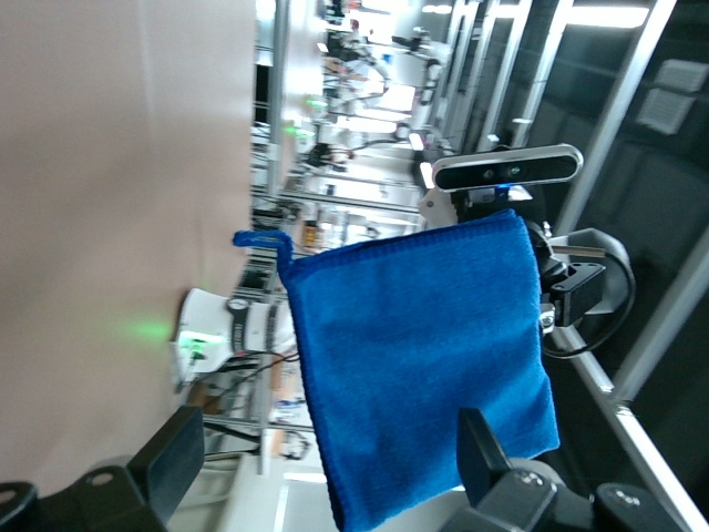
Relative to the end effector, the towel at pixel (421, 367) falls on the right.
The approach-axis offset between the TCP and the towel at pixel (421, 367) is 0.04 meters.
